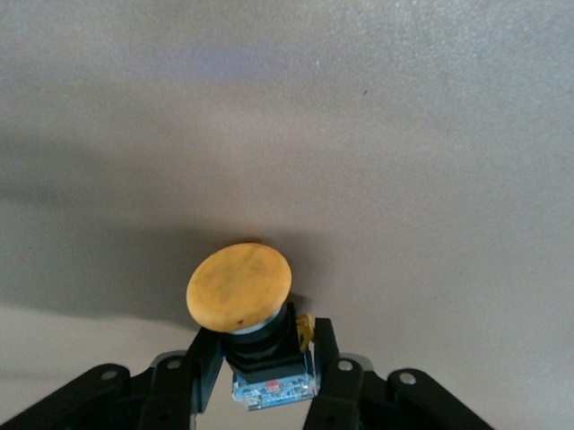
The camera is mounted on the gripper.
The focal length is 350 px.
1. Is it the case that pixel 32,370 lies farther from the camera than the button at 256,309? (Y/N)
Y.
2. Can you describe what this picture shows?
A black two-fingered gripper is around a push button with a round yellow top and a clear bluish base, against a plain grey surface.
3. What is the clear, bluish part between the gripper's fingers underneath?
The clear bluish part is under the black body of the yellow-topped button.
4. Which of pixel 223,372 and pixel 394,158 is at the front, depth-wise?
Pixel 394,158.
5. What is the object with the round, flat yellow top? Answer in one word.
Button
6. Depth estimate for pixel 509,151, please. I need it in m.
0.130 m.
